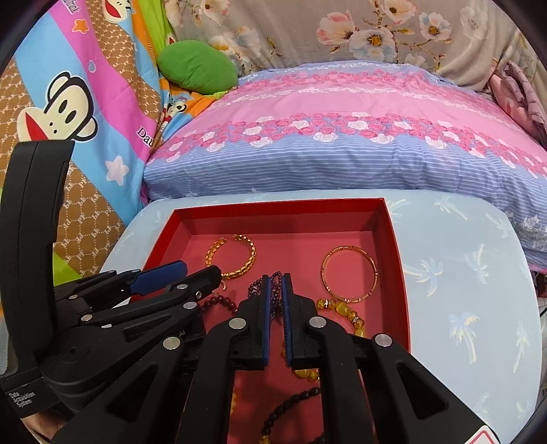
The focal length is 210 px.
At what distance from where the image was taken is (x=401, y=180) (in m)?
0.265

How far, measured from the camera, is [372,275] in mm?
185

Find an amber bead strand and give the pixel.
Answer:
(345,309)

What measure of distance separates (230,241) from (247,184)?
0.135m

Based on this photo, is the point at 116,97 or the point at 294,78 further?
the point at 294,78

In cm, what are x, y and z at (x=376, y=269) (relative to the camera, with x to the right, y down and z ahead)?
(9.9, 3.8, 18.6)

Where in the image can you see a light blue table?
[462, 273]

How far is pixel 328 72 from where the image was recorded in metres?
0.640

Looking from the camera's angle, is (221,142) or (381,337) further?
(221,142)

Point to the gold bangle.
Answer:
(349, 275)

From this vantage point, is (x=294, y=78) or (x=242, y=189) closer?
(x=242, y=189)

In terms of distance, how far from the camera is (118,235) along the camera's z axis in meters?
0.333

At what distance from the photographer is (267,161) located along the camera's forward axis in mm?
313

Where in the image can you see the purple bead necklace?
(256, 285)

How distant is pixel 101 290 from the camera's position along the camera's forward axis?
0.344 ft

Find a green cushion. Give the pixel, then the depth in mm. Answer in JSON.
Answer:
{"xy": [197, 67], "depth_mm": 568}

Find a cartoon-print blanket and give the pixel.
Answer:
[68, 102]

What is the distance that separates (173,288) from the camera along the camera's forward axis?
0.115m

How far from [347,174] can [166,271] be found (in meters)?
0.263

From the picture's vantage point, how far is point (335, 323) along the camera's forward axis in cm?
7.6

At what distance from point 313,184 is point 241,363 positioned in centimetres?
28.9

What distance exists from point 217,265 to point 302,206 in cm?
11.5

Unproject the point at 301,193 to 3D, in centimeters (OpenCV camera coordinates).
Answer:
(3.6, -4.9, 28.6)
